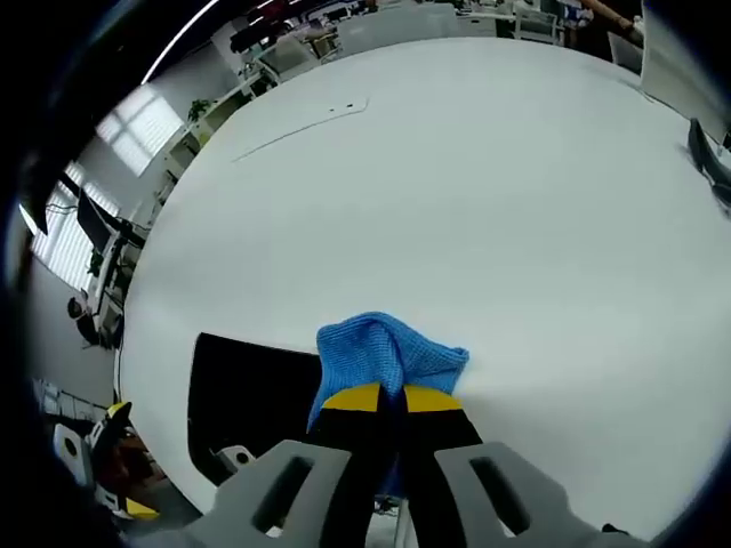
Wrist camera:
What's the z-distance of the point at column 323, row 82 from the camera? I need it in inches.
17.3 inches
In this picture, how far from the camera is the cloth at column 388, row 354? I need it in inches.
4.2 inches
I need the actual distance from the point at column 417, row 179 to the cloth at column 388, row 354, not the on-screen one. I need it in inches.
6.1 inches
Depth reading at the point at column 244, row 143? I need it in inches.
15.9 inches
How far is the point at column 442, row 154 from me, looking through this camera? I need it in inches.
8.0 inches
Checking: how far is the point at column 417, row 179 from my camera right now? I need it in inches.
7.8 inches
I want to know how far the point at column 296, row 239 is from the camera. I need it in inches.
8.3 inches
